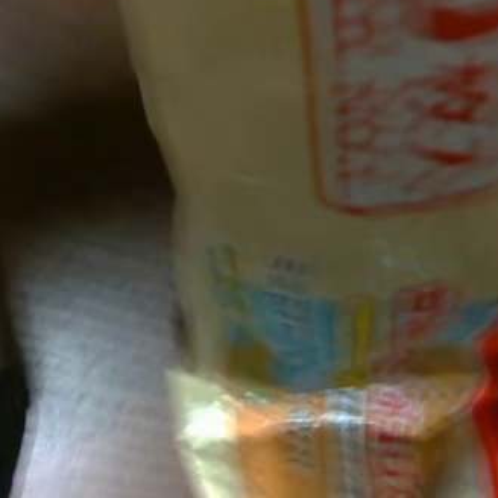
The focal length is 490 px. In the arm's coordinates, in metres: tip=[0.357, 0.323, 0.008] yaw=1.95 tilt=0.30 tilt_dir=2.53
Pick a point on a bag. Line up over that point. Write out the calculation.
Bag: pixel (377, 179)
Going straight down, the gripper lands at: (242, 390)
Error right in the image ≈ 0.021 m
Error up in the image ≈ 0.043 m
Image right, in the arm's axes = (cos(yaw), sin(yaw)) = (cos(1.95), sin(1.95)) = (-0.370, 0.929)
Image up, in the arm's axes = (-sin(yaw), cos(yaw)) = (-0.929, -0.370)
Move = error right × image right + error up × image up = 0.021 × (-0.370, 0.929) + 0.043 × (-0.929, -0.370) = (-0.048, 0.004) m
Goal = tip + move = (0.357, 0.323) + (-0.048, 0.004) = (0.309, 0.327) m
Distance to move = √((-0.048)² + 0.004²) = 0.048 m
Already lined up (within 0.02 m)? 0.048 ≥ 0.02, so no
